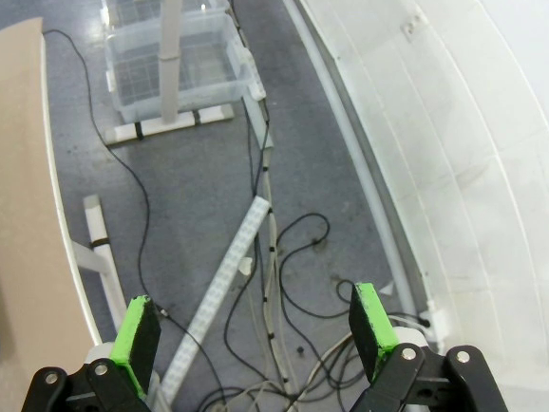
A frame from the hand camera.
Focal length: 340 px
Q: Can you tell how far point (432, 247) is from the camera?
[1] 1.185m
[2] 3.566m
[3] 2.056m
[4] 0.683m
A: 1
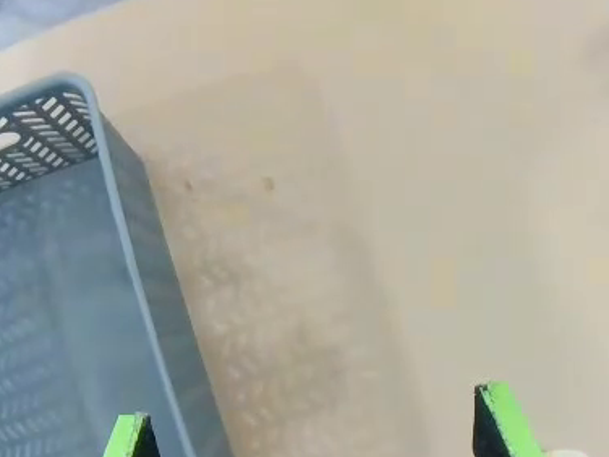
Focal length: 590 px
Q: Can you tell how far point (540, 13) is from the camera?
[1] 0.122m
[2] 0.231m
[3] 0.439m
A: 3
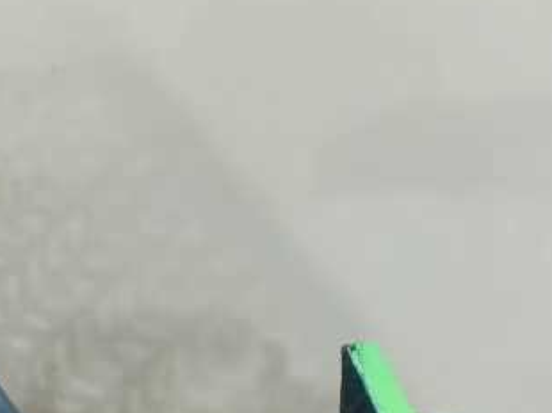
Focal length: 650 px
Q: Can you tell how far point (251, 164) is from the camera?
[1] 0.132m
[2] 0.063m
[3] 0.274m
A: 3
